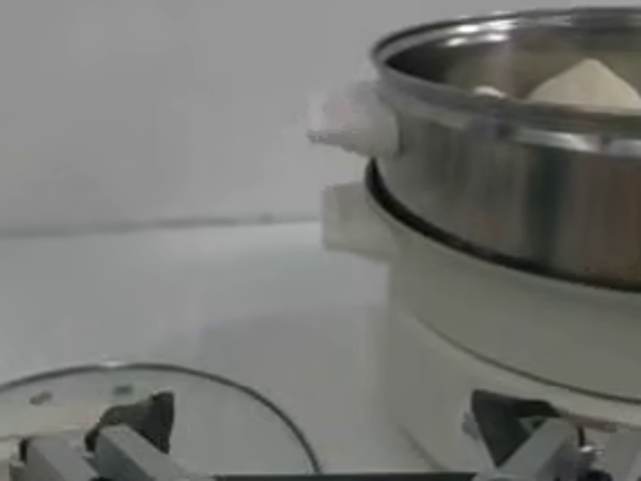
Query: 60 mm wide hole, the white handle at 353,120 pass or not
Yes or no?
Result: yes
